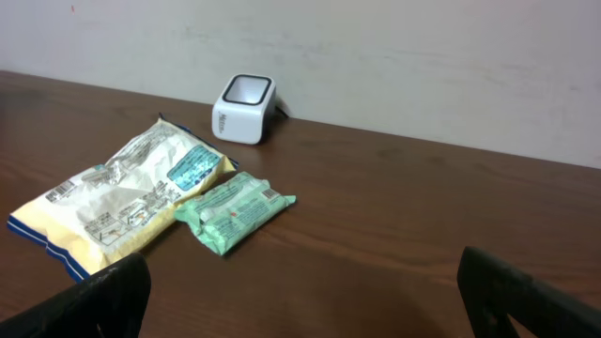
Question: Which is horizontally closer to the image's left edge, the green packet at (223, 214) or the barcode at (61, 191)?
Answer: the barcode

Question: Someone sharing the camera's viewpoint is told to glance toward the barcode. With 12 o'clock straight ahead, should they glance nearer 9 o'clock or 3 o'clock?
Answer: 9 o'clock

